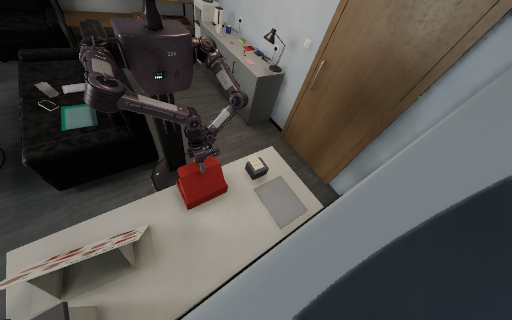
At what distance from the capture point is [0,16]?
234.0cm

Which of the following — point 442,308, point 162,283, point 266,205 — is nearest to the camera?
point 442,308

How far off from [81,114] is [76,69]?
2.713ft

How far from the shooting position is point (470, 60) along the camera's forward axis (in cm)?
112.6

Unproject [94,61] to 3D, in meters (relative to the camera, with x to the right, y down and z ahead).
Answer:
(-0.551, -0.336, 0.614)

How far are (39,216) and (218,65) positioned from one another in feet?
6.495

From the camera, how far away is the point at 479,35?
3.412 feet

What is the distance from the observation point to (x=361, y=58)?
5.116ft

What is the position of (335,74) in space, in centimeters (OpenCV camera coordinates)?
(78.9, -84.9, 178.7)

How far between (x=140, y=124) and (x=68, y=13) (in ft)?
9.827

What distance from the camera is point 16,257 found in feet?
2.476

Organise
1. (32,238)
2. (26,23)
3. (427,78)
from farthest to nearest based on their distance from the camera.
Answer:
1. (26,23)
2. (32,238)
3. (427,78)

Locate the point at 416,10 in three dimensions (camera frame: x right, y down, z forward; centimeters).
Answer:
(107.5, -100.2, 120.6)

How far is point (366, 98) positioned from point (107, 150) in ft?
7.696

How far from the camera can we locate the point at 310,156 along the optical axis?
2438 millimetres

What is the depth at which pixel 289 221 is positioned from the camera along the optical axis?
3.608 feet

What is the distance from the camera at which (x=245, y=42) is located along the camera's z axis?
2607mm

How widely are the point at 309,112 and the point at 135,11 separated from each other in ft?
12.274

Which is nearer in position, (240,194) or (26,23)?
(240,194)

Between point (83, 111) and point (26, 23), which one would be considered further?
point (26, 23)

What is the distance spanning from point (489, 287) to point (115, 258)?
3.688 feet

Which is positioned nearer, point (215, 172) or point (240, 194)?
point (215, 172)

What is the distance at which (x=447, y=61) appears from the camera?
117.1 centimetres
